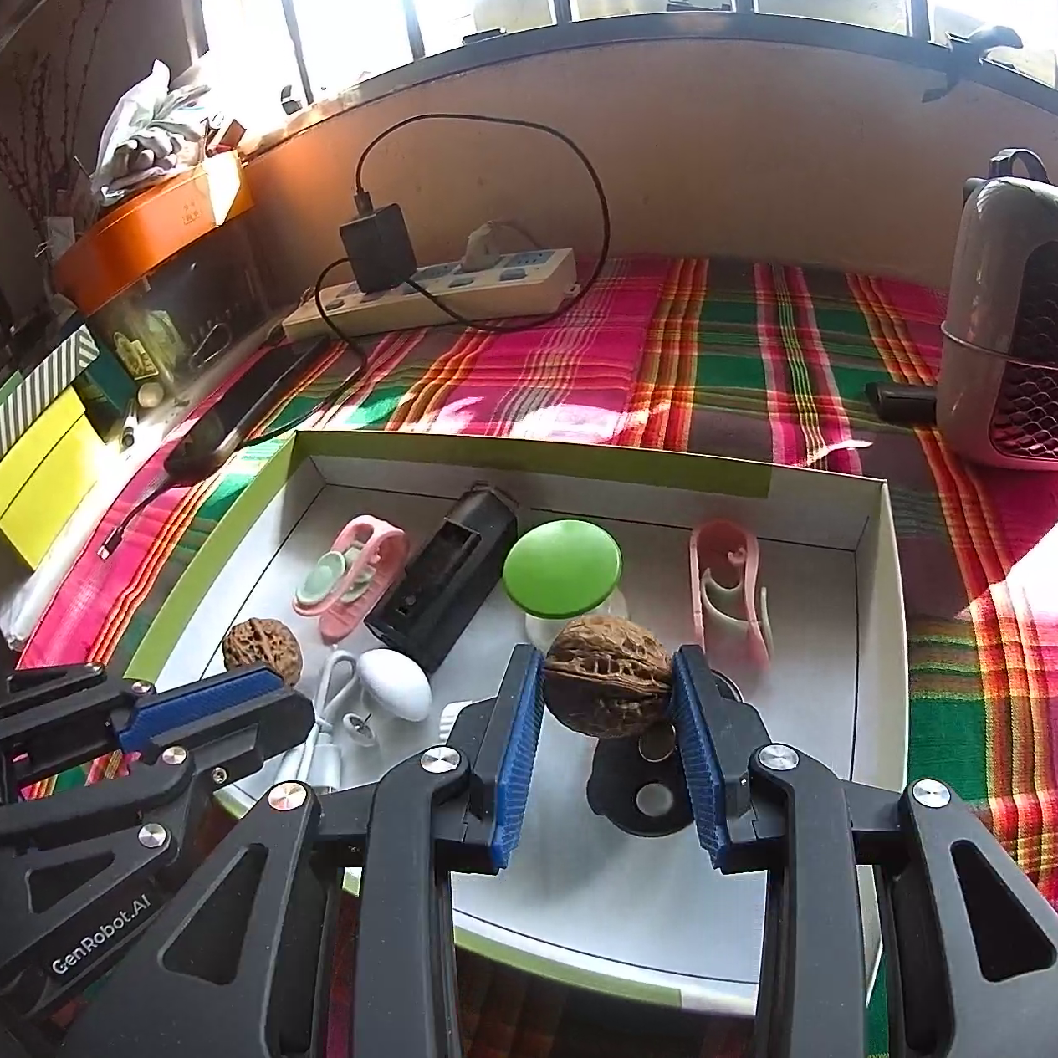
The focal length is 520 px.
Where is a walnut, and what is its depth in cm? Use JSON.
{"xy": [607, 671], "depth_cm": 10.7}
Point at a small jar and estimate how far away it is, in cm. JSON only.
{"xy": [561, 572], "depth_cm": 14.0}
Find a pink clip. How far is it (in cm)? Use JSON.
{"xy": [380, 542], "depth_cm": 17.2}
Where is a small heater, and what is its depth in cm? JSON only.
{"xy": [1003, 387], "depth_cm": 15.2}
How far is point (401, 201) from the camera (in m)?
0.39
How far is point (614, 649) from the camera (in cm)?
10.9
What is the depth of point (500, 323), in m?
0.33
